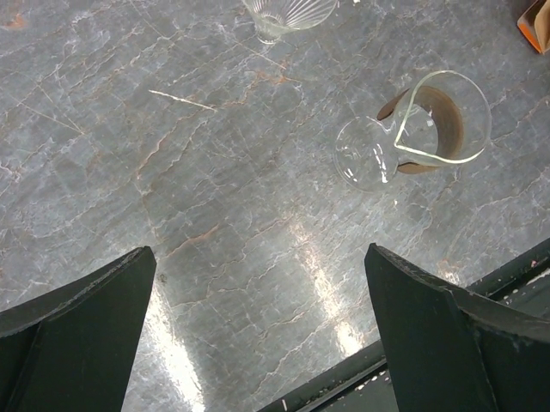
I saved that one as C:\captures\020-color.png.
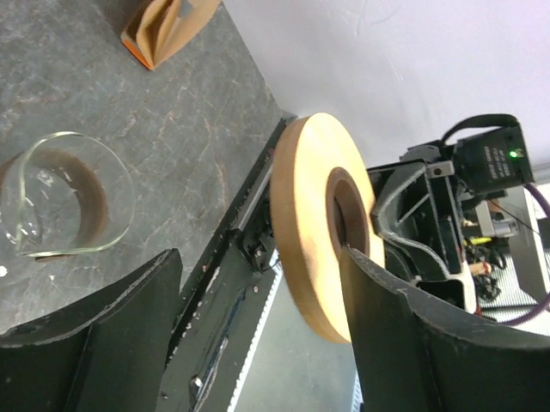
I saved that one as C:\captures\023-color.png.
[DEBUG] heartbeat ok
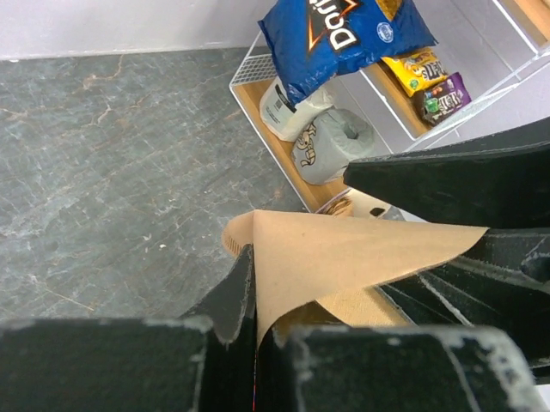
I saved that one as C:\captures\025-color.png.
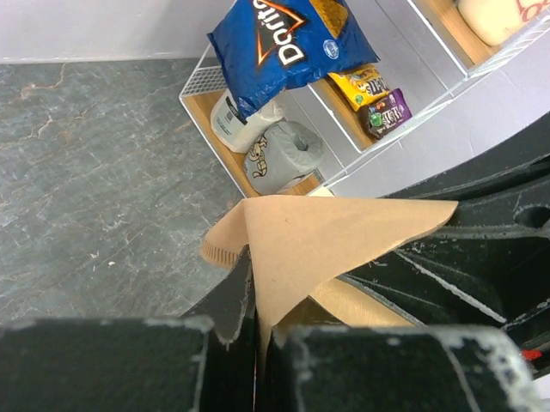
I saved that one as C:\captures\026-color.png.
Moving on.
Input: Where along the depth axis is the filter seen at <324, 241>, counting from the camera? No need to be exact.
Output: Around 116 mm.
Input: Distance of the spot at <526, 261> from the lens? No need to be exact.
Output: Around 133 mm.
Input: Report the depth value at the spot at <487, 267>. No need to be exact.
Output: Around 138 mm.
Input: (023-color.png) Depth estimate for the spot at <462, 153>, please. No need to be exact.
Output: Around 342 mm.
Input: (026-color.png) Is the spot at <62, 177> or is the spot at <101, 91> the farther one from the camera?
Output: The spot at <101, 91>.
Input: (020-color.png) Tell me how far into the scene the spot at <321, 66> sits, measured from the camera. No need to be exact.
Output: Around 409 mm.
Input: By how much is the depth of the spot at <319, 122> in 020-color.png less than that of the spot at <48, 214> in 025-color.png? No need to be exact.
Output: 70 mm.
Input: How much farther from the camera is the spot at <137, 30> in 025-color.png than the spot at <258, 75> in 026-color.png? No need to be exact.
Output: 113 mm.
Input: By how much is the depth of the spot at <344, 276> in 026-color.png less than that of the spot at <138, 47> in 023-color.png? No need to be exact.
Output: 300 mm.
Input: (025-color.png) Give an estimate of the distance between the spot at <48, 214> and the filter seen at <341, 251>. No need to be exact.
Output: Around 475 mm.
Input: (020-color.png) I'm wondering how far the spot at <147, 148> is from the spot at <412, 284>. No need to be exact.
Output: Around 312 mm.
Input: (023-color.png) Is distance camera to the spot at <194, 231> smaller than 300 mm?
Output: No.
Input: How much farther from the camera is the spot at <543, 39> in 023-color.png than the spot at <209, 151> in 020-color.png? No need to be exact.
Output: 267 mm.
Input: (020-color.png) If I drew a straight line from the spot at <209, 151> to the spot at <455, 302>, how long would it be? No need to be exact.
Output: Around 313 mm.
